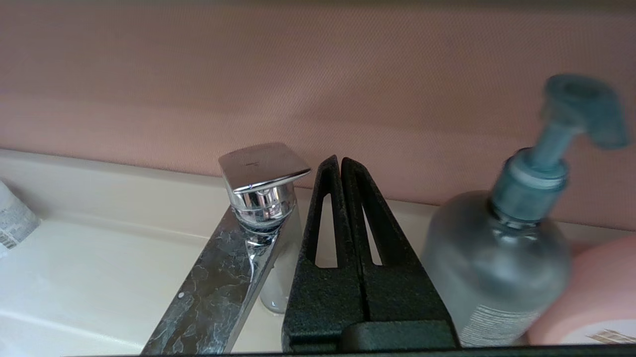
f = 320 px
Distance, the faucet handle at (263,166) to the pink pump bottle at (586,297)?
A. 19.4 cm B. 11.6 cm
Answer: A. 19.4 cm
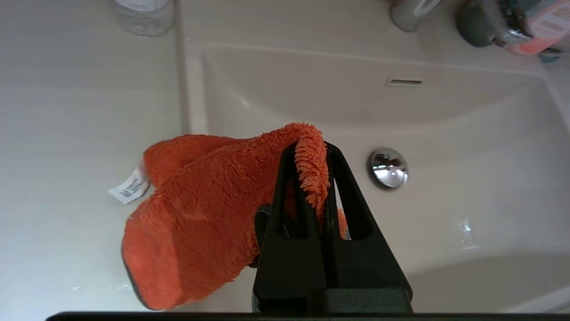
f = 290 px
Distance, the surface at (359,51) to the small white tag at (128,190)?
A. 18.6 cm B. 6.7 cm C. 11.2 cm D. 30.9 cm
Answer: D. 30.9 cm
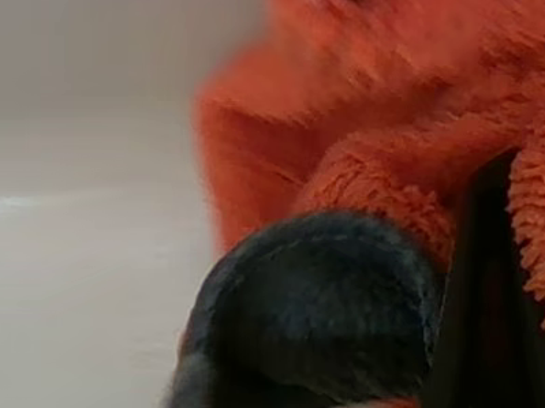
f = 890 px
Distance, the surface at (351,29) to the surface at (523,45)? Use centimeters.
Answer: 2.5 cm.
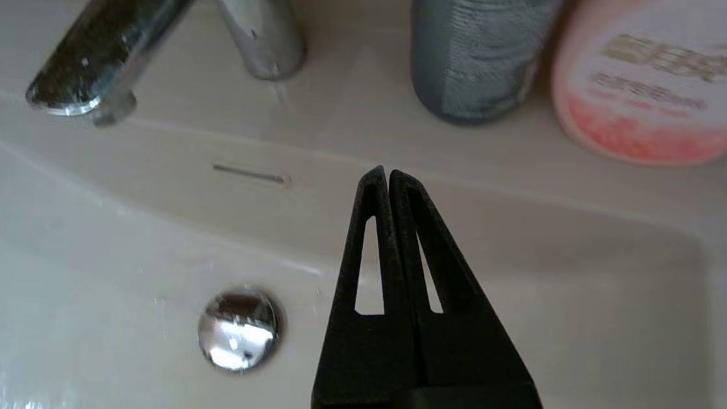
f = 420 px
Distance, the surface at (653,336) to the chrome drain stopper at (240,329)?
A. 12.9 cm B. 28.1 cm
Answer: B. 28.1 cm
